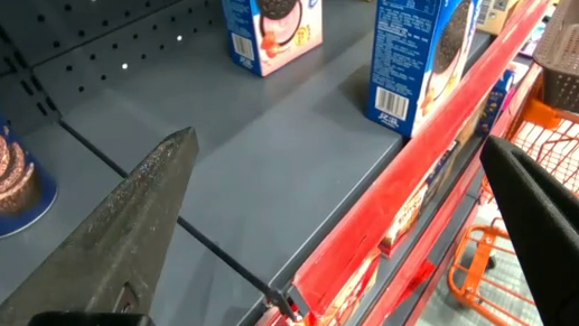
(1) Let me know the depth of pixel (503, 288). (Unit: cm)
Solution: 101.1
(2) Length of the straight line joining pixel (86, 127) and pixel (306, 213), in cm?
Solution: 21.8
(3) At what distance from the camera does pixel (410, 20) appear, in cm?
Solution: 25.5
